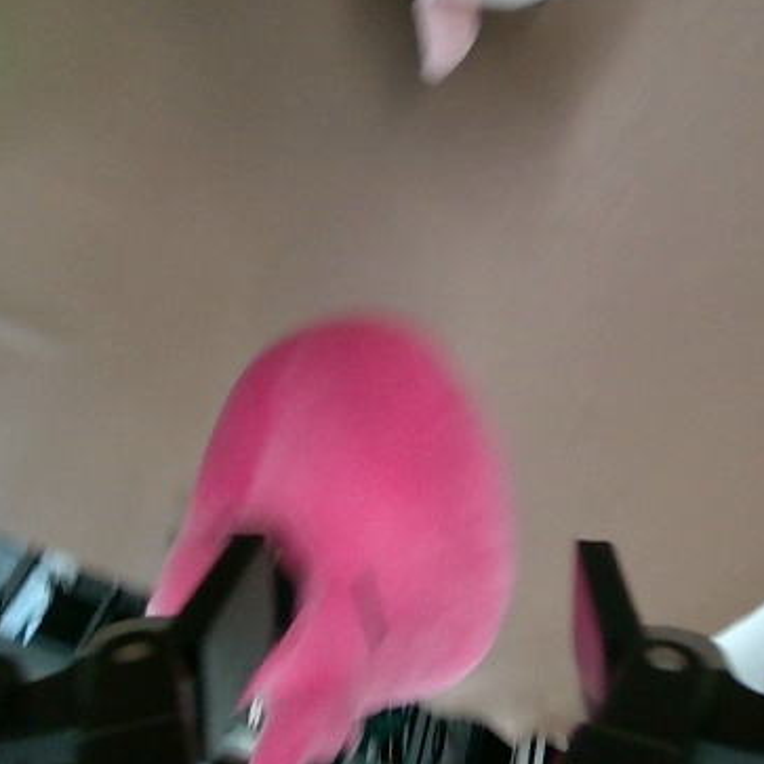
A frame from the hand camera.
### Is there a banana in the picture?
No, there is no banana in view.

### Within 46 mm, is the end effector aimed at the toy at x=371, y=495?
Yes.

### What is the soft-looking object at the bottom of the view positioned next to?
A black gripper jaw

### From the camera, how far is the toy at x=371, y=495? I need it in mm. Tell me briefly.
It's roughly 174 mm from the lens.

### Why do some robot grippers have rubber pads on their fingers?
Rubber pads add friction, so objects are less likely to slip out.

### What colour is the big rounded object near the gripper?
Bright pink

